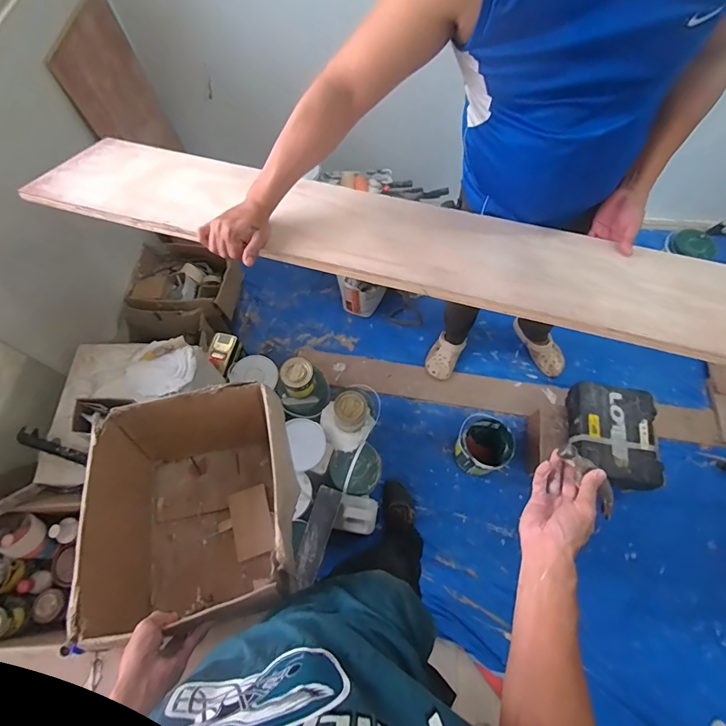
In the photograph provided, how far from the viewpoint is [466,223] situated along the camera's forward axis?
0.833 meters

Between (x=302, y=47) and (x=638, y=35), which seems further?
(x=302, y=47)

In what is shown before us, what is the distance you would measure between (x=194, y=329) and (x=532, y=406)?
4.439 feet

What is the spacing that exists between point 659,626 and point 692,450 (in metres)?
0.649

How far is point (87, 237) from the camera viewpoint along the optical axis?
4.291ft

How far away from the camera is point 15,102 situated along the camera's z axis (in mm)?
1029

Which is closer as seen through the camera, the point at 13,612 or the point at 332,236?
the point at 332,236

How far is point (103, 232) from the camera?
1.380m

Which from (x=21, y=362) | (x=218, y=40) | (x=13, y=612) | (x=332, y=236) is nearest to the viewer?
(x=332, y=236)

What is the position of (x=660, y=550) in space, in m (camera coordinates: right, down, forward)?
(1.096, 0.690, 1.493)

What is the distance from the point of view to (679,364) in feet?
5.540

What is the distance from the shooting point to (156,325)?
1.471 m

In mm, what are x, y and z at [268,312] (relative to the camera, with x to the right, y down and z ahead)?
(-412, -221, 1771)

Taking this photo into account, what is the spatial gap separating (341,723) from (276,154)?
0.766 metres

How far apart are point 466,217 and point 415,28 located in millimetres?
344

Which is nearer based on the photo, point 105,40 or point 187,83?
point 105,40

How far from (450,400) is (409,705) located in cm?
138.1

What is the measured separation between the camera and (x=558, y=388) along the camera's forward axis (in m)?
1.655

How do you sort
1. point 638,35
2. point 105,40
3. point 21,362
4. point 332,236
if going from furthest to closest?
1. point 105,40
2. point 21,362
3. point 332,236
4. point 638,35

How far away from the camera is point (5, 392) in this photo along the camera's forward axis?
3.625ft

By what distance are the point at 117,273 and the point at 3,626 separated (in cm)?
106.3

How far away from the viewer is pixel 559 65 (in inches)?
23.13

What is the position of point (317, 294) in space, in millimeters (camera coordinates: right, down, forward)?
(-205, -311, 1841)
